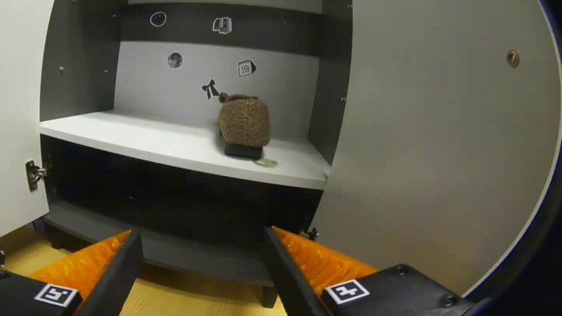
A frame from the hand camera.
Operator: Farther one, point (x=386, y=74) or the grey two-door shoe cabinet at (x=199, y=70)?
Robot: the grey two-door shoe cabinet at (x=199, y=70)
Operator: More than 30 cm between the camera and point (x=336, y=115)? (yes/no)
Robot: yes
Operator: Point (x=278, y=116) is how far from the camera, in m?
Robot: about 0.57 m
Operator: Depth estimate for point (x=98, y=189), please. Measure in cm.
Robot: about 46 cm
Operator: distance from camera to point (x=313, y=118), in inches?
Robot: about 22 in
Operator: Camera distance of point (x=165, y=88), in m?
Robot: about 0.52 m
